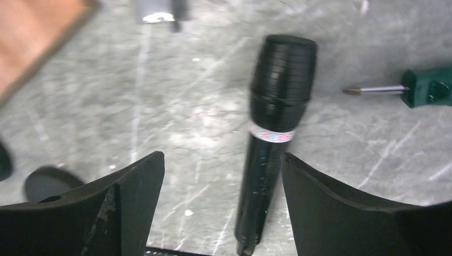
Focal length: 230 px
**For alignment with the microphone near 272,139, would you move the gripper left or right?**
right

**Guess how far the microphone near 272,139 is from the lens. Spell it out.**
one hundred seventy-one millimetres

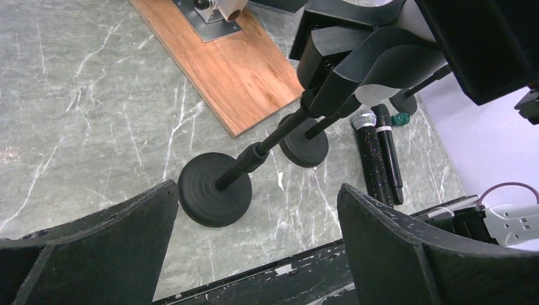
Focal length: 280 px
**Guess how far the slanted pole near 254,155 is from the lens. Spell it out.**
two hundred seventy-nine millimetres

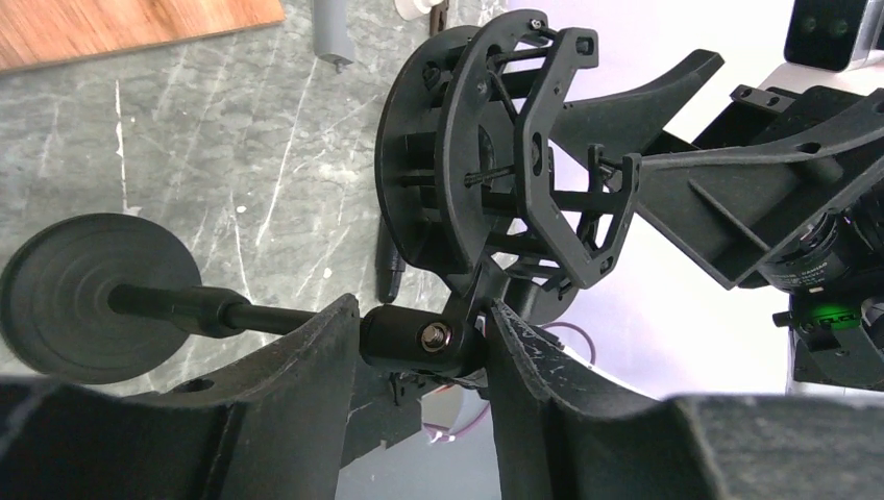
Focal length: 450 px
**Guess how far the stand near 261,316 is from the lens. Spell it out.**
one hundred ninety-seven millimetres

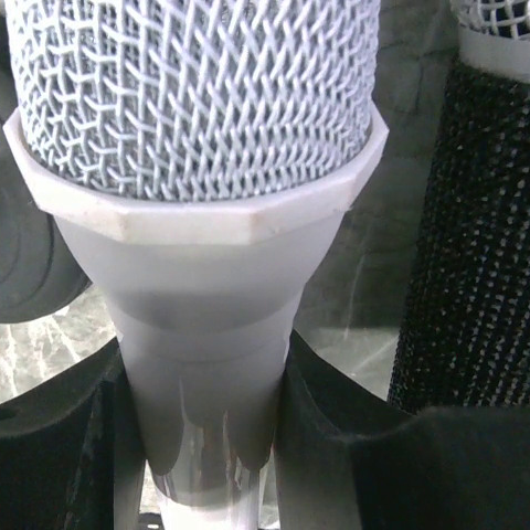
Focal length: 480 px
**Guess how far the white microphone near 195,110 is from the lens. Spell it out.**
fifty-nine millimetres

